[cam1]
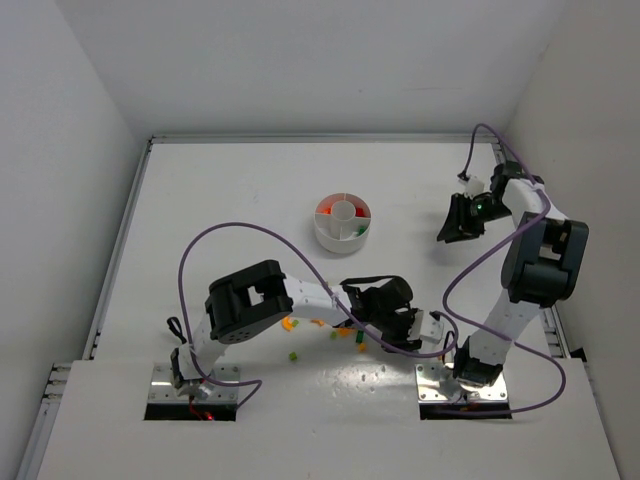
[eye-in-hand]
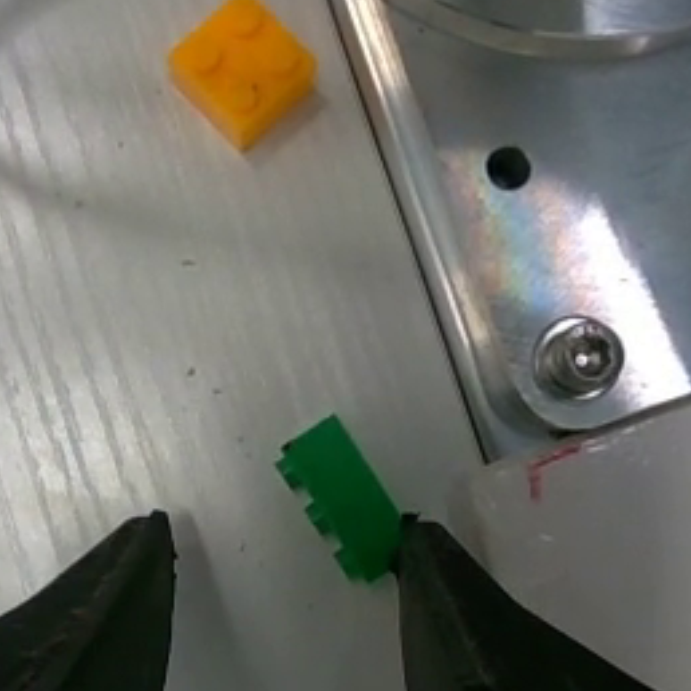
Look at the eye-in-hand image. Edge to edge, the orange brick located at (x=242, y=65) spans 1.8cm.
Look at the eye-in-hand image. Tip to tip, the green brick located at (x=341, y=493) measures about 2.5cm.
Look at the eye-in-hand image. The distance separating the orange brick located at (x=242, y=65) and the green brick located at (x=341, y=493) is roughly 6.5cm.
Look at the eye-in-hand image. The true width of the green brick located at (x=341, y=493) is 1.2cm.
